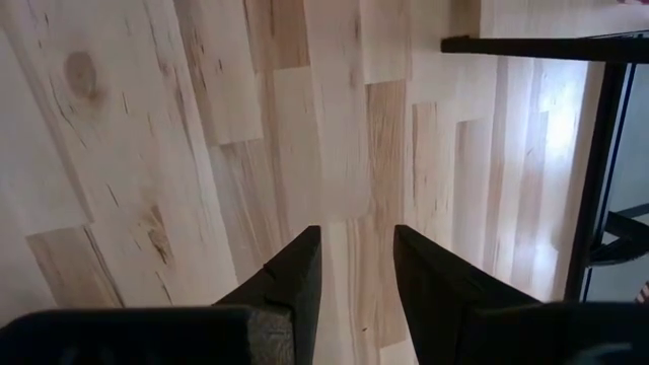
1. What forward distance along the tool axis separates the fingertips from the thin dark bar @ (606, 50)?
The gripper's remaining advance to be level with the thin dark bar @ (606, 50) is 7.6 cm.
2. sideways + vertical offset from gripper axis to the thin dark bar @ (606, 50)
For the TCP to aim directly at the thin dark bar @ (606, 50), the required in-plane correction is 12.3 cm to the right and 6.1 cm up.
